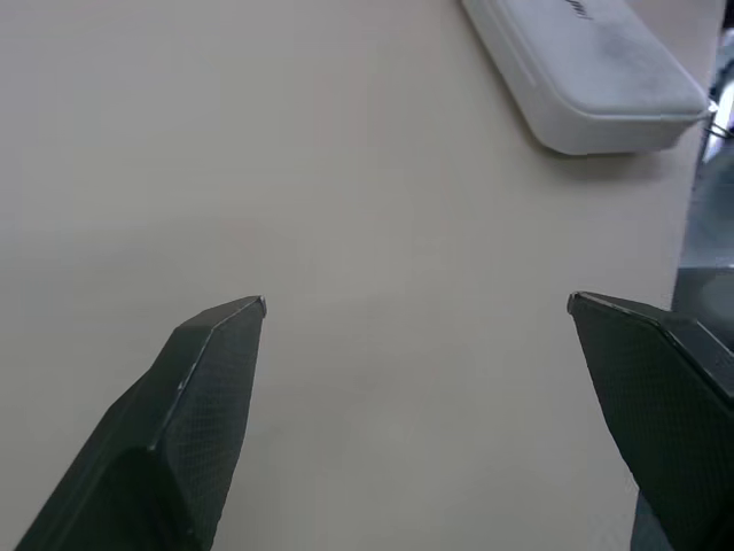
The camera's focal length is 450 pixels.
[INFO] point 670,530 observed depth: 6.7cm
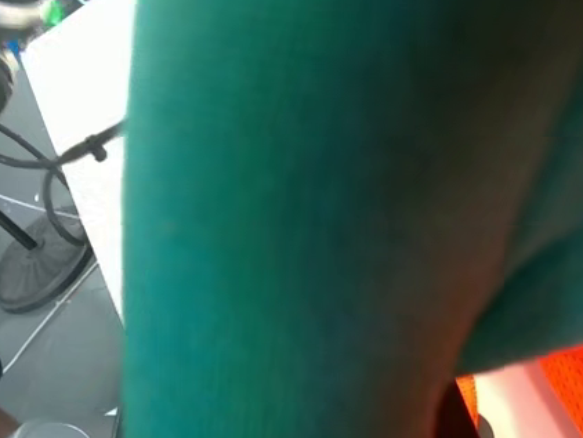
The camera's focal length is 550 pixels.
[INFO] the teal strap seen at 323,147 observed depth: 5.5cm
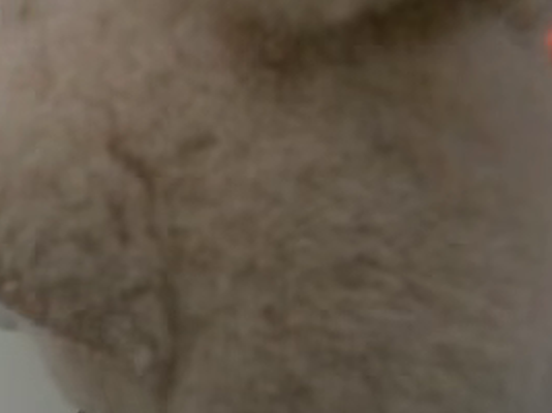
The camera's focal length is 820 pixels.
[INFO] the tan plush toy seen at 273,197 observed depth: 5.8cm
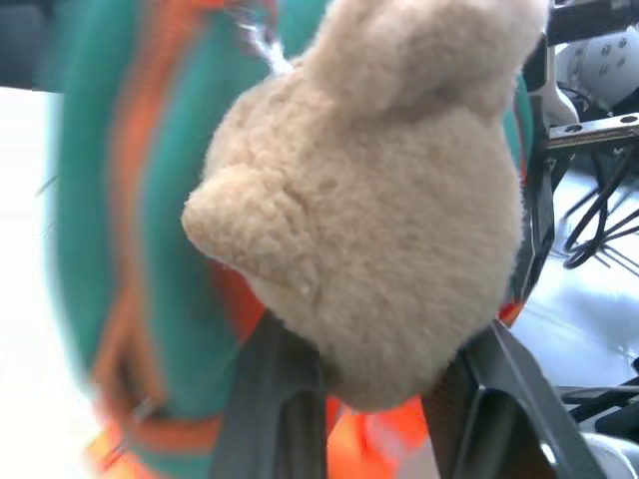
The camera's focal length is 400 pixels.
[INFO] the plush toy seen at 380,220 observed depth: 5.7cm
